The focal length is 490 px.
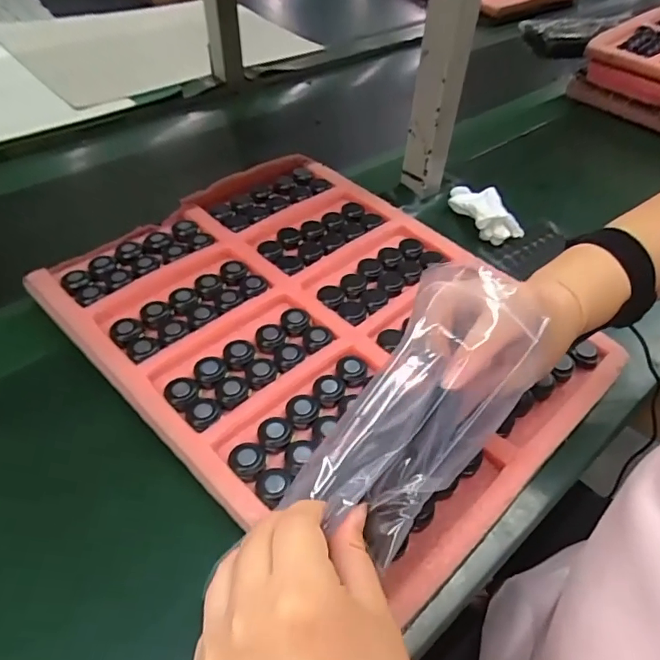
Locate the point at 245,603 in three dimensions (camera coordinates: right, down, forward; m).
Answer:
(-0.031, 0.103, 0.176)

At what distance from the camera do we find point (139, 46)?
37.23 inches

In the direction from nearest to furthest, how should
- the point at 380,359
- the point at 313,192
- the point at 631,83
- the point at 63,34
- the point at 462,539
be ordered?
the point at 462,539
the point at 380,359
the point at 313,192
the point at 631,83
the point at 63,34

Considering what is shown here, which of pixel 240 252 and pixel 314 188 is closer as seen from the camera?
pixel 240 252

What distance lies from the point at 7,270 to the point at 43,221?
0.082 m

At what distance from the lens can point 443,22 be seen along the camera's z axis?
53.7cm

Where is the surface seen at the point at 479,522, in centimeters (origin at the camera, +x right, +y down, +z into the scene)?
(11.1, 14.3, 34.2)

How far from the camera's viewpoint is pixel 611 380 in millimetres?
446

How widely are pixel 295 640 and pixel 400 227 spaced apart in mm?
504

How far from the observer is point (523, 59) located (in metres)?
1.086

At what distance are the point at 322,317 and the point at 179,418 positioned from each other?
167 mm

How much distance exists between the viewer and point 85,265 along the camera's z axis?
541mm

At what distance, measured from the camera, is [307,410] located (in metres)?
0.416

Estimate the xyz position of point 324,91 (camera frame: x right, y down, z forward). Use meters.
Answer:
(-0.005, -0.428, 0.950)

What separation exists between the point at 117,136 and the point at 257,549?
74.6 cm

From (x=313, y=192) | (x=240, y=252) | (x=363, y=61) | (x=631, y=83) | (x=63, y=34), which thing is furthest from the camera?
(x=363, y=61)

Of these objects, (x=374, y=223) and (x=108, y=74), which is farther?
(x=108, y=74)

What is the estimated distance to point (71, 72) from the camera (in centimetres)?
96.4

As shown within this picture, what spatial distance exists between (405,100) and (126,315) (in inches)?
26.33

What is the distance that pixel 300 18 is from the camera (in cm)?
134.8

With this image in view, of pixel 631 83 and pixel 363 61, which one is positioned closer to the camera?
pixel 631 83

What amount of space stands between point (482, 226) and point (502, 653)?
0.462 metres

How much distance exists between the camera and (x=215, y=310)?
0.497 m
